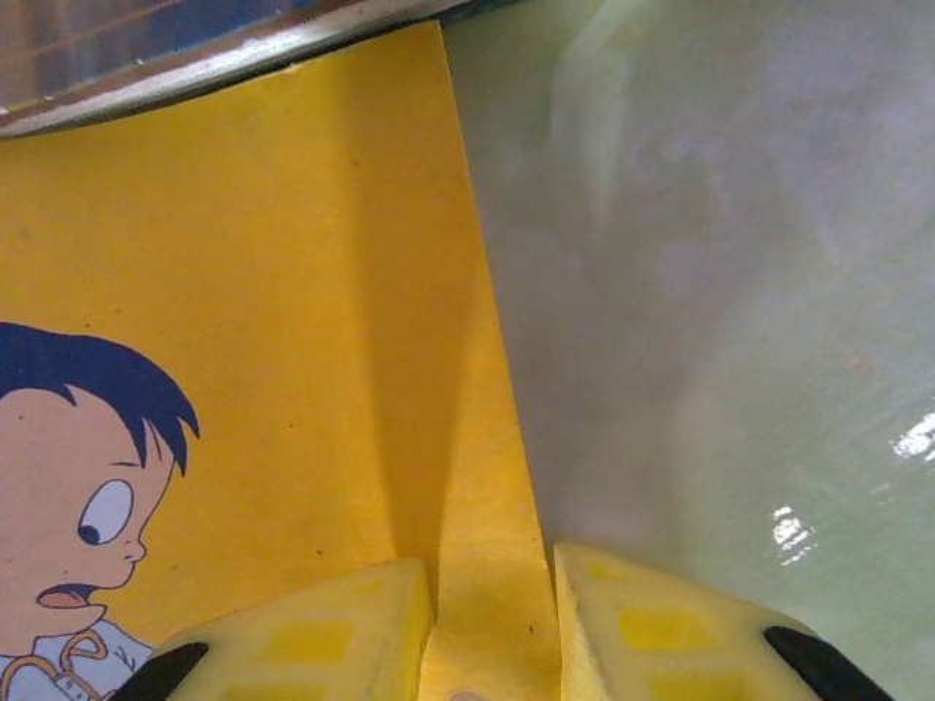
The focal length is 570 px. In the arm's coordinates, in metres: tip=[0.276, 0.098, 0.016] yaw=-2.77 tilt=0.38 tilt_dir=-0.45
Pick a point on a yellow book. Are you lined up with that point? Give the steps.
Yellow book: pixel (257, 397)
Spot straight below the gripper: (482, 574)
Gap right in the image ≈ -0.032 m
Gap up in the image ≈ 0.031 m
Image right, in the arm's axes = (cos(yaw), sin(yaw)) = (cos(-2.77), sin(-2.77)) = (-0.932, -0.363)
Image up, in the arm's axes = (-sin(yaw), cos(yaw)) = (0.363, -0.932)
Move = gap right × image right + gap up × image up = -0.032 × (-0.932, -0.363) + 0.031 × (0.363, -0.932) = (0.041, -0.017) m
New position = tip + move = (0.276, 0.098) + (0.041, -0.017) = (0.317, 0.081) m
Distance to move = √(0.041² + (-0.017)²) = 0.044 m
Lined up (within 0.02 m)? 0.044 ≥ 0.02, so no
